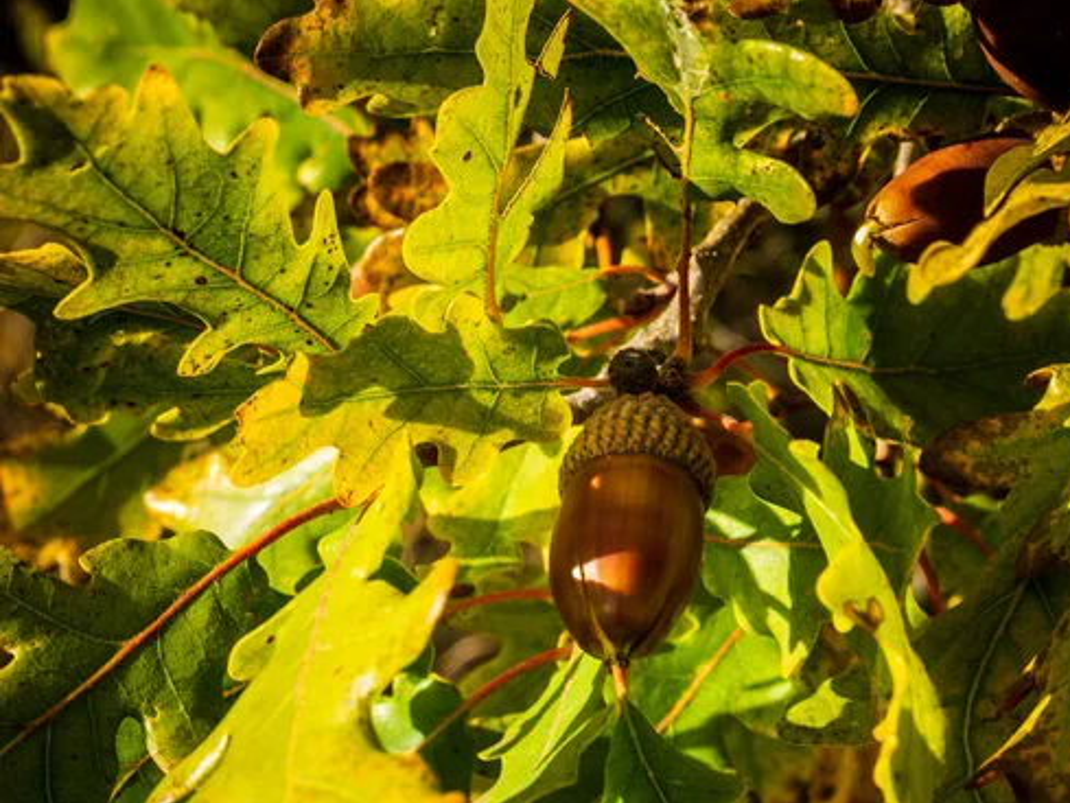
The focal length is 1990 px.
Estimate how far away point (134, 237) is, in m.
0.209
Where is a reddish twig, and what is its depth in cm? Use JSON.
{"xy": [493, 688], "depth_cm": 24.8}
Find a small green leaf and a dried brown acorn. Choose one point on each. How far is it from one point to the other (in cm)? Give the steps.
Small green leaf: pixel (410, 401), depth ≈ 21.4 cm
Dried brown acorn: pixel (631, 526), depth ≈ 21.3 cm
Offset across the image ≈ 2.7 cm
Depth offset = 21.4 − 21.3 = 0.1 cm
Straight-line distance = √(offset across the image² + depth offset²) = √(2.7² + 0.1²) = 2.7 cm
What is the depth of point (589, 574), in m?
0.211
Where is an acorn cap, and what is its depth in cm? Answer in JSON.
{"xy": [644, 436], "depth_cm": 21.9}
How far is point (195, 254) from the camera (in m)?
0.213
